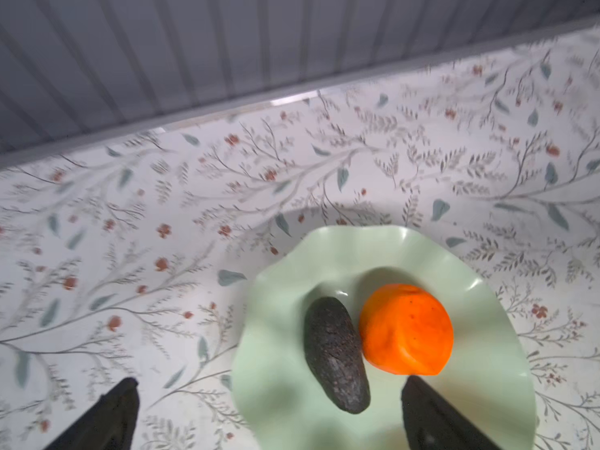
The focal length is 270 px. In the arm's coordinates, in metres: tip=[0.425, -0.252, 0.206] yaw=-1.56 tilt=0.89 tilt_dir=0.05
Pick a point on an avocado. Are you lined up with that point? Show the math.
Avocado: pixel (332, 341)
Spot straight below the gripper: (276, 377)
Offset right in the image ~ 0.048 m
Offset up in the image ~ 0.024 m
Image right, in the arm's axes = (cos(yaw), sin(yaw)) = (cos(-1.56), sin(-1.56)) = (0.011, -1.000)
Image up, in the arm's axes = (-sin(yaw), cos(yaw)) = (1.000, 0.011)
Move = offset right * image right + offset up * image up = 0.048 * (0.011, -1.000) + 0.024 * (1.000, 0.011) = (0.025, -0.048) m
Goal = tip + move = (0.425, -0.252) + (0.025, -0.048) = (0.450, -0.300) m
Length of the move = sqrt(0.025**2 + (-0.048)**2) = 0.054 m
Lined up (within 0.02 m)? 0.054 >= 0.02, so no
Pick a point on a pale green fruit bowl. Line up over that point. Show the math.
Pale green fruit bowl: pixel (316, 441)
Spot straight below the gripper: (276, 377)
Offset right in the image ~ 0.032 m
Offset up in the image ~ -0.047 m
Image right, in the arm's axes = (cos(yaw), sin(yaw)) = (cos(-1.56), sin(-1.56)) = (0.011, -1.000)
Image up, in the arm's axes = (-sin(yaw), cos(yaw)) = (1.000, 0.011)
Move = offset right * image right + offset up * image up = 0.032 * (0.011, -1.000) + (-0.047) * (1.000, 0.011) = (-0.047, -0.033) m
Goal = tip + move = (0.425, -0.252) + (-0.047, -0.033) = (0.378, -0.285) m
Length of the move = sqrt((-0.047)**2 + (-0.033)**2) = 0.057 m
Lined up already (within 0.02 m)? 0.057 >= 0.02, so no
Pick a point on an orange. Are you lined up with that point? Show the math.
Orange: pixel (405, 326)
Spot straight below the gripper: (276, 377)
Offset right in the image ~ 0.102 m
Offset up in the image ~ 0.033 m
Image right, in the arm's axes = (cos(yaw), sin(yaw)) = (cos(-1.56), sin(-1.56)) = (0.011, -1.000)
Image up, in the arm's axes = (-sin(yaw), cos(yaw)) = (1.000, 0.011)
Move = offset right * image right + offset up * image up = 0.102 * (0.011, -1.000) + 0.033 * (1.000, 0.011) = (0.034, -0.102) m
Goal = tip + move = (0.425, -0.252) + (0.034, -0.102) = (0.459, -0.354) m
Length of the move = sqrt(0.034**2 + (-0.102)**2) = 0.108 m
Lined up (within 0.02 m)? 0.108 >= 0.02, so no
